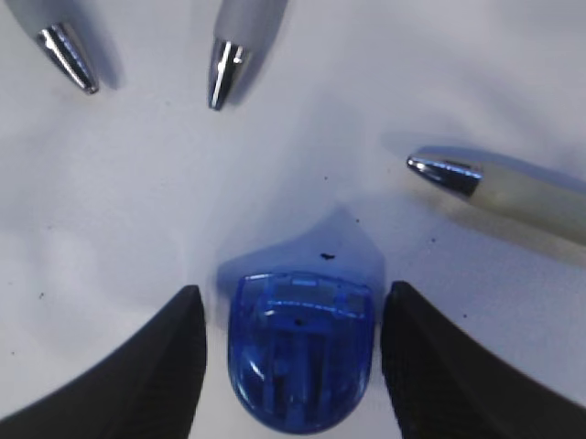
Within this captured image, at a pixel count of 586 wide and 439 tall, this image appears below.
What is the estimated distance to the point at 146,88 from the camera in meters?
0.116

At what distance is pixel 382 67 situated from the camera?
0.361ft

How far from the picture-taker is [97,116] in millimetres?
119

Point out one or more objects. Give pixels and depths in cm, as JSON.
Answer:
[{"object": "blue pencil sharpener", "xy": [302, 351], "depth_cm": 11.3}]

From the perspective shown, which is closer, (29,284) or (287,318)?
(287,318)

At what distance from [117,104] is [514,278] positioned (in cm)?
11.5

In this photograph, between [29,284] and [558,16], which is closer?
[558,16]

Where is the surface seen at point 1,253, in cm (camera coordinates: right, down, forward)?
(-8.5, 1.5, 13.2)

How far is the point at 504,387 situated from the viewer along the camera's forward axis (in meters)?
0.072

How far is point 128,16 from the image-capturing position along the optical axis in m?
0.112

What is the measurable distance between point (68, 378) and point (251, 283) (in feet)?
0.241

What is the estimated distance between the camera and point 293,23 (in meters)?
0.109

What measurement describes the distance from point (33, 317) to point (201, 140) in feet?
0.253

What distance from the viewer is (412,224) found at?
120 mm

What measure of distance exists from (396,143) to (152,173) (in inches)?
2.58

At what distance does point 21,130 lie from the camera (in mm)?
122

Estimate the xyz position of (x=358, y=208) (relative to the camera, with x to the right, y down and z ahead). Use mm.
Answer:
(17, 2, 120)
